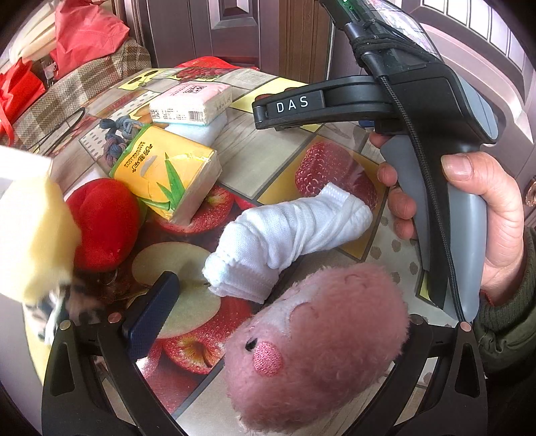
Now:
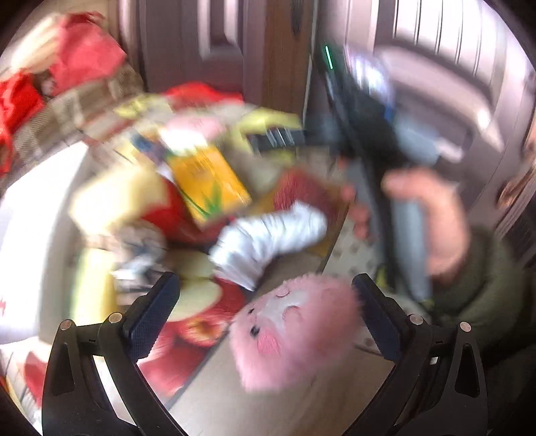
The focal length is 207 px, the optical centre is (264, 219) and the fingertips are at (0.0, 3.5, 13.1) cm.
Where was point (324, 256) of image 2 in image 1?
[360, 257]
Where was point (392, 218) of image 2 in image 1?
[449, 211]
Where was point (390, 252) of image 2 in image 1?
[439, 255]
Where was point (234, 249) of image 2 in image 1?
[238, 253]
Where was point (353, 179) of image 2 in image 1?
[393, 159]
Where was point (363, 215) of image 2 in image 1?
[407, 206]
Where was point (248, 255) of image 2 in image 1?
[257, 260]
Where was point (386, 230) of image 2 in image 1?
[437, 226]
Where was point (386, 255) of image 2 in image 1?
[432, 259]
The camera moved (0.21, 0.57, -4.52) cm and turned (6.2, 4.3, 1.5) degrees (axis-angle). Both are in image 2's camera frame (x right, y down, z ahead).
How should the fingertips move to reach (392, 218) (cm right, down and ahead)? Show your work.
Match in image 1: (449, 211)
Lens distortion: too large to triangulate
Depth ~ 12.3 cm
Right of the camera ~ 8.8 cm
Down from the camera ~ -0.1 cm
From the fingertips = (right, down, depth) - fingertips = (8.8, -0.1, 12.3) - (0.0, 3.5, 13.1) = (8.8, -3.6, -0.8) cm
If I closed now, would that point be between the fingertips? no
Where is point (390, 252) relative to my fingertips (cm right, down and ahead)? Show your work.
Match in image 1: (439, 255)
Lens distortion: too large to triangulate
Depth ~ 12.8 cm
Right of the camera ~ 9.0 cm
Down from the camera ~ 2.3 cm
From the fingertips = (right, down, depth) - fingertips = (9.0, 2.3, 12.8) - (0.0, 3.5, 13.1) = (9.0, -1.2, -0.3) cm
If I closed now, would that point be between the fingertips? no
